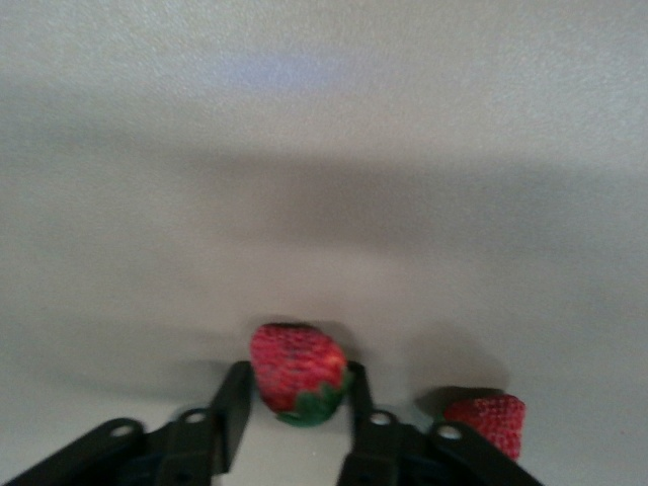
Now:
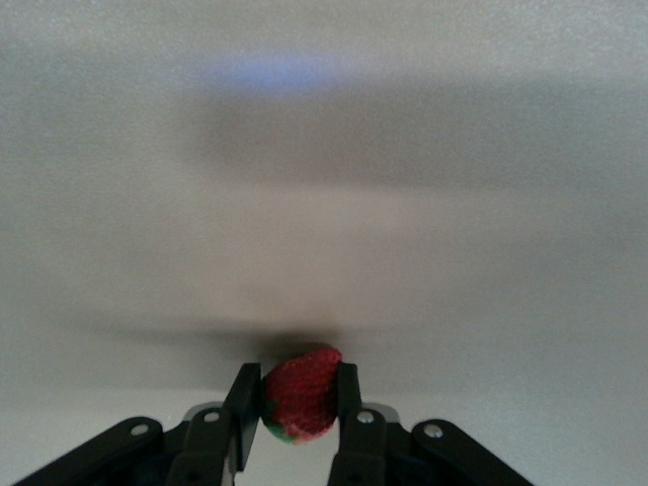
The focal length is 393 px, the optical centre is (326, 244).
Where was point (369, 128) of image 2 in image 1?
[591, 181]
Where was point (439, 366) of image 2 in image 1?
[599, 420]
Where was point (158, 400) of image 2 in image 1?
[309, 433]
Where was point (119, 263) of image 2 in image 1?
[321, 287]
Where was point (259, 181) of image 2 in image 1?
[479, 221]
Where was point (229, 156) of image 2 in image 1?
[458, 194]
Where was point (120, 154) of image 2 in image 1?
[358, 182]
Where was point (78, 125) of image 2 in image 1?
[327, 151]
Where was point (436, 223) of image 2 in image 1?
[631, 275]
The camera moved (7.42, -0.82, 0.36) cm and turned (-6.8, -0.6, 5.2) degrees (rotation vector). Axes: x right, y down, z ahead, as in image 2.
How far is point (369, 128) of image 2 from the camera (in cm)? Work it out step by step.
Match in image 1: (591, 181)
Lens distortion: small
Corrected for the turn = (591, 181) rotated by (6.8, 0.6, -5.2) degrees = (596, 106)
Parallax in x = 596 − 369 = 227 px
Pixels from centre = 596 − 326 = 270 px
Depth = (focal length × move right − pixels from centre × move ahead) / parallax = (393 × 7.42 − 270 × 0.36) / 227 = (2916.06 − 97.2) / 227 = 2818.86 / 227 = 12.4 cm
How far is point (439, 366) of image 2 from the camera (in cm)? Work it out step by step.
Match in image 1: (599, 420)
Lens distortion: small
Corrected for the turn = (599, 420) rotated by (6.8, 0.6, -5.2) degrees = (606, 343)
Parallax in x = 606 − 439 = 167 px
Pixels from centre = 606 − 326 = 280 px
Depth = (focal length × move right − pixels from centre × move ahead) / parallax = (393 × 7.42 − 280 × 0.36) / 167 = (2916.06 − 100.8) / 167 = 2815.26 / 167 = 16.9 cm
